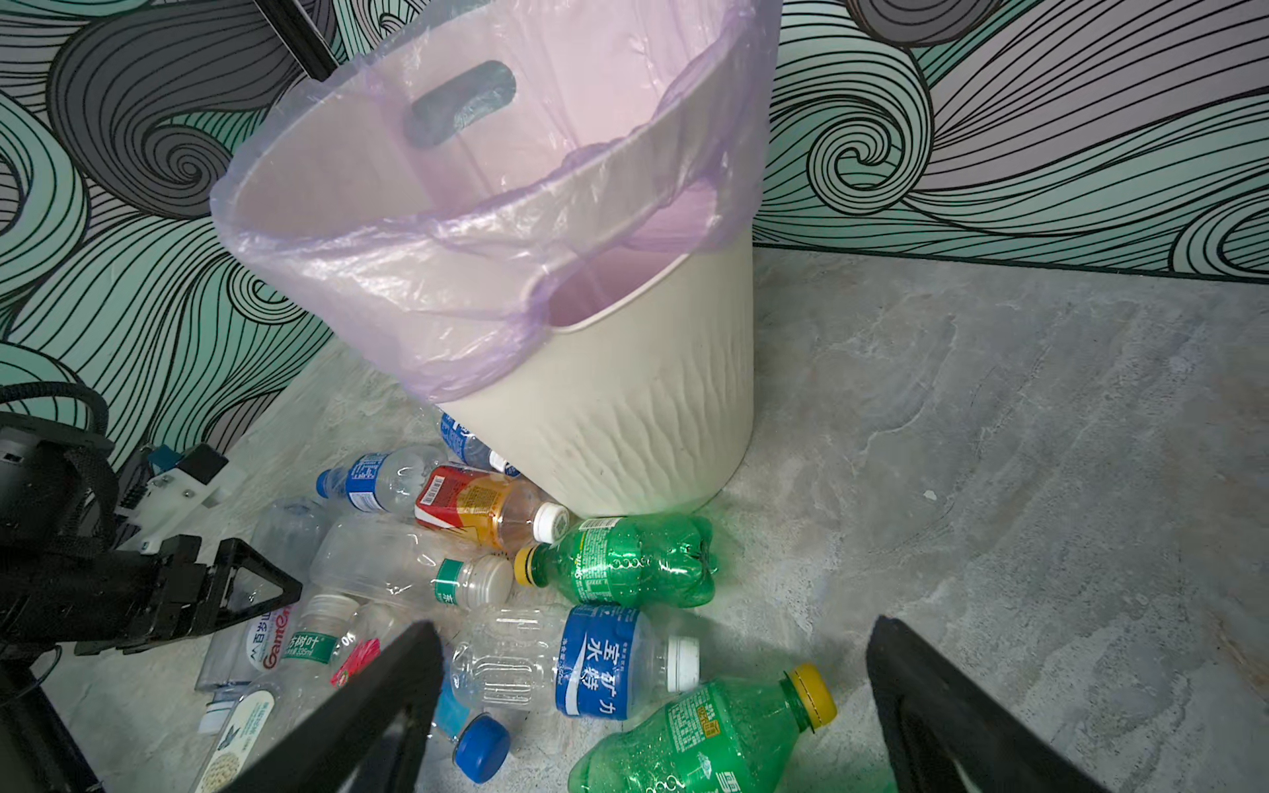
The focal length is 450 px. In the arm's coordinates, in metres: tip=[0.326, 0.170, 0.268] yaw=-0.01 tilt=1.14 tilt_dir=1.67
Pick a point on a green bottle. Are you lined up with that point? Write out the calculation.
Green bottle: at (716, 741)
Going straight down, the gripper lands at: (732, 718)
Error right in the image: about -0.010 m
Error up in the image: about -0.009 m
Image right, in the arm's axes = (cos(yaw), sin(yaw)) = (cos(-0.01), sin(-0.01)) = (1.000, -0.010)
Image up, in the arm's axes = (-sin(yaw), cos(yaw)) = (0.010, 1.000)
Move = error right * image right + error up * image up = -0.010 * (1.000, -0.010) + (-0.009) * (0.010, 1.000) = (-0.010, -0.009) m
Goal = tip + move = (0.326, 0.170) + (-0.010, -0.009) = (0.316, 0.161) m
Distance to move = sqrt((-0.010)^2 + (-0.009)^2) = 0.013 m
Lined up (within 0.02 m)? 0.013 < 0.02, so yes
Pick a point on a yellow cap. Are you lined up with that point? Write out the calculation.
Yellow cap: at (808, 681)
Going straight down, the gripper lands at: (732, 718)
Error right in the image: about 0.046 m
Error up in the image: about 0.017 m
Image right, in the arm's axes = (cos(yaw), sin(yaw)) = (cos(-0.01), sin(-0.01)) = (1.000, -0.010)
Image up, in the arm's axes = (-sin(yaw), cos(yaw)) = (0.010, 1.000)
Move = error right * image right + error up * image up = 0.046 * (1.000, -0.010) + 0.017 * (0.010, 1.000) = (0.046, 0.017) m
Goal = tip + move = (0.326, 0.170) + (0.046, 0.017) = (0.372, 0.187) m
Distance to move = sqrt(0.046^2 + 0.017^2) = 0.049 m
Lined up (within 0.02 m)? 0.049 >= 0.02, so no
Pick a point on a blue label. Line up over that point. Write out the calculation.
Blue label: at (592, 679)
Going straight down, the gripper lands at: (732, 718)
Error right in the image: about -0.085 m
Error up in the image: about 0.021 m
Image right, in the arm's axes = (cos(yaw), sin(yaw)) = (cos(-0.01), sin(-0.01)) = (1.000, -0.010)
Image up, in the arm's axes = (-sin(yaw), cos(yaw)) = (0.010, 1.000)
Move = error right * image right + error up * image up = -0.085 * (1.000, -0.010) + 0.021 * (0.010, 1.000) = (-0.085, 0.022) m
Goal = tip + move = (0.326, 0.170) + (-0.085, 0.022) = (0.241, 0.192) m
Distance to move = sqrt((-0.085)^2 + 0.022^2) = 0.088 m
Lined up already (within 0.02 m)? 0.088 >= 0.02, so no
